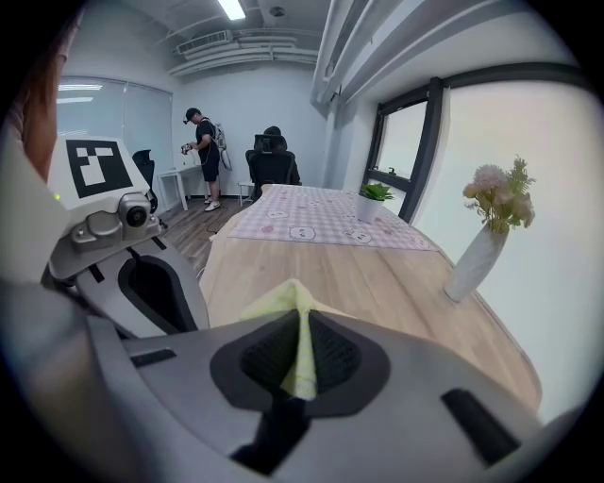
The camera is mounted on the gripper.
Can you tell how far point (320, 150) is from the camera? 233.5 cm
what is distance of point (333, 236) to the camera 42.2 cm
What's the depth of point (414, 222) in this frame? 102.0 cm
Which is nearer to the camera, would you say: point (338, 113) or point (263, 289)? Point (263, 289)
Work out how much farther point (394, 202) lies from the camera than point (277, 273) does. 97.3 cm
What's the straight distance from point (263, 289) over to point (277, 273)? 4.7 cm
